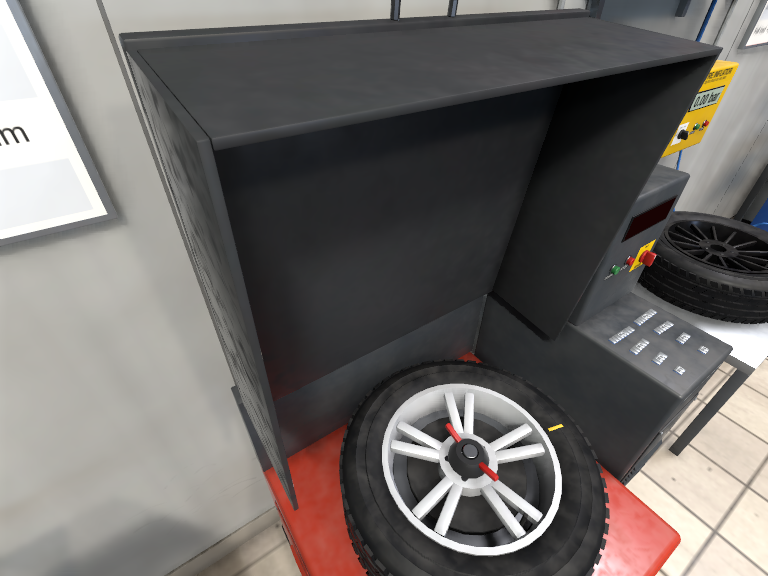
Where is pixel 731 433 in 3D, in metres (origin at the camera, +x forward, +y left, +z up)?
(1.861, -1.638, -0.686)

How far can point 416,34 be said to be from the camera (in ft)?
1.823

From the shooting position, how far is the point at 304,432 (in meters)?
1.161

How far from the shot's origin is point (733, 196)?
300.4 cm

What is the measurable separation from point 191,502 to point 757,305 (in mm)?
2109

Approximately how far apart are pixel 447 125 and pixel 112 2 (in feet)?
1.765

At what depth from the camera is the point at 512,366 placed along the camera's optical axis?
54.15 inches

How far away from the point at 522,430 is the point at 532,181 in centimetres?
64.2

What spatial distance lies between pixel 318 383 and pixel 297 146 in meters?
0.683

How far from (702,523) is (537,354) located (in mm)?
1090

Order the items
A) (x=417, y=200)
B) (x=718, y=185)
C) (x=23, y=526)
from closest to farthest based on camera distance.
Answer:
(x=417, y=200) < (x=23, y=526) < (x=718, y=185)

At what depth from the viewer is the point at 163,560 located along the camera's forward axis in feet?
4.181

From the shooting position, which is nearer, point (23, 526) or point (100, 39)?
point (100, 39)

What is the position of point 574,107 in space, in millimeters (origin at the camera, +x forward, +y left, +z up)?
(855, -412, 391)

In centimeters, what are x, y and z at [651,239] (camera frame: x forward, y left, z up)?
(106.7, -72.3, 13.1)

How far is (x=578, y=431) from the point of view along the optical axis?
1.013 m

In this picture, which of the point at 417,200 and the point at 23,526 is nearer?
the point at 417,200

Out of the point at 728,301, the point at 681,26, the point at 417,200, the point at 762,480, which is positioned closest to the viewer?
the point at 417,200

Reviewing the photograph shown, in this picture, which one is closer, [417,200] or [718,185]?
[417,200]

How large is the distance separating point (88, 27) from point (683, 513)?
2.295 m

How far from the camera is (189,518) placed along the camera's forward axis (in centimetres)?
124.0

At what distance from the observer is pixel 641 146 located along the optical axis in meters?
0.774

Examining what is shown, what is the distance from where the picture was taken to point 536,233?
105.5cm
